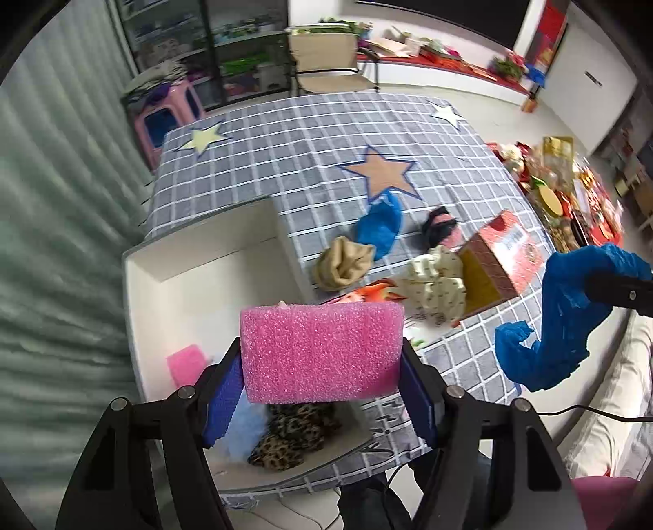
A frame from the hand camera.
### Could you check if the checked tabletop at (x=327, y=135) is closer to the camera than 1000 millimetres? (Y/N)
Y.

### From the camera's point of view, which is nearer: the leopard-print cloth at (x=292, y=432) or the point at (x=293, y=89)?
the leopard-print cloth at (x=292, y=432)

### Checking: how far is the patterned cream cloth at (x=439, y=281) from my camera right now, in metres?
Roughly 0.226 metres from the viewpoint.

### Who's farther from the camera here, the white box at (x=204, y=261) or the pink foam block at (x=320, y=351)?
I think the white box.

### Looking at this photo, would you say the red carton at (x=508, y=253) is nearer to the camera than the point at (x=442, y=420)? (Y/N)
N.

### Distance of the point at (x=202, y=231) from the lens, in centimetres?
Somewhere near 27.3 centimetres.

